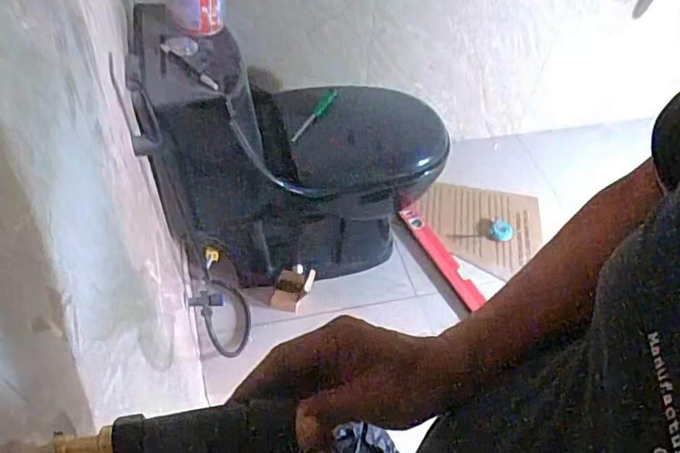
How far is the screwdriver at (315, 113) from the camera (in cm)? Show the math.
Edges: (336, 90), (292, 143)
Real size across the line of sight ≈ 15.8 cm
Size in pixels = √((336 - 292)² + (143 - 90)²) = 69 px
Focal length ≈ 550 px
Depth = focal length · real size / size in pixels = 550 · 15.8 / 69 = 125.9 cm
